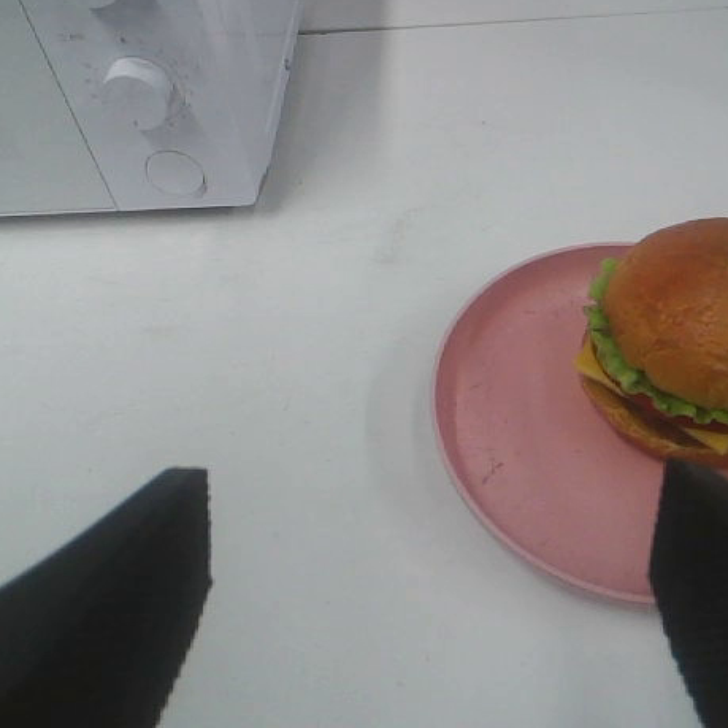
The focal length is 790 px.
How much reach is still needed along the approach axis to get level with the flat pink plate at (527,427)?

0.267 meters

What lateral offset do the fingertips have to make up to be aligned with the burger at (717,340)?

0.125 meters right

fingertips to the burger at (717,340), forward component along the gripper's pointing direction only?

0.206 meters

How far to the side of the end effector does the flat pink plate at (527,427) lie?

0.056 meters right

